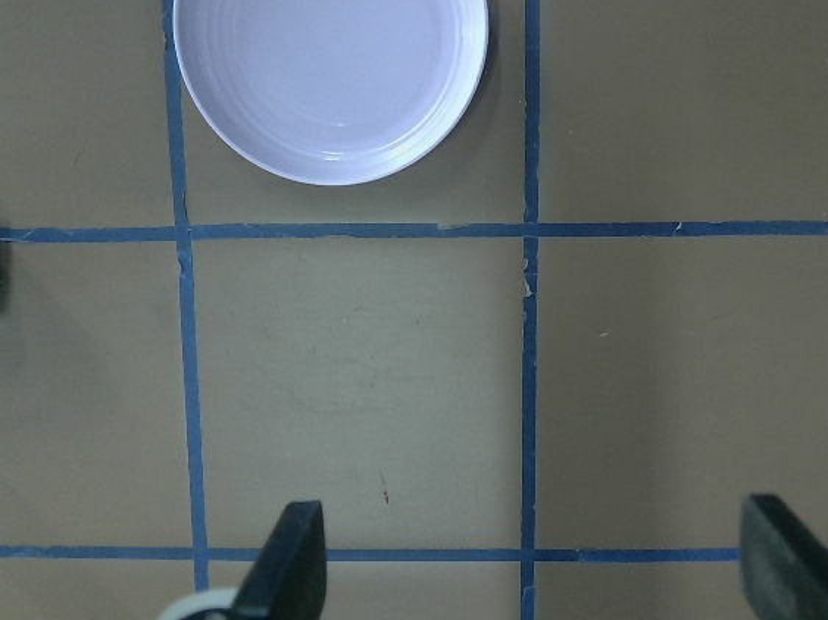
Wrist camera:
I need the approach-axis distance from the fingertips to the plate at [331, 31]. ~316 mm
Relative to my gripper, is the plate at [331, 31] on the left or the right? Left
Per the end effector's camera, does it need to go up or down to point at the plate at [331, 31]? Up
